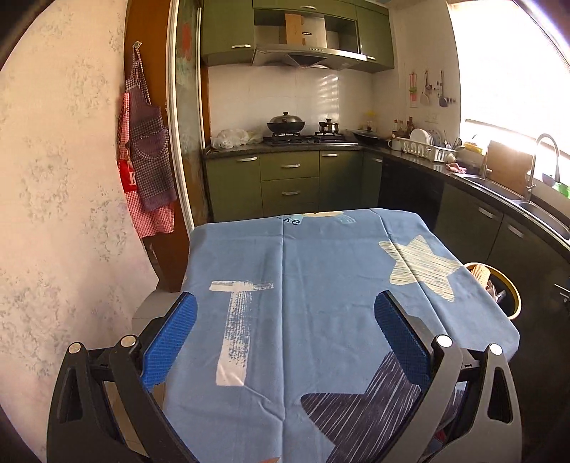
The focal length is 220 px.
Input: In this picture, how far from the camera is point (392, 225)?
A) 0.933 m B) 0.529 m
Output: B)
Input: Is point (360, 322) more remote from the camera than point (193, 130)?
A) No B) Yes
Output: A)
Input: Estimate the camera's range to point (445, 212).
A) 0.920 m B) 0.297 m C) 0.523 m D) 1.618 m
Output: A)
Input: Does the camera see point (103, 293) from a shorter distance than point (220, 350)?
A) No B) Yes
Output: A)
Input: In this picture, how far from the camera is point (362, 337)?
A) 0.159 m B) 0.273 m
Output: B)
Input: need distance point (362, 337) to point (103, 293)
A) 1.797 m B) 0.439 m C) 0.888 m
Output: C)
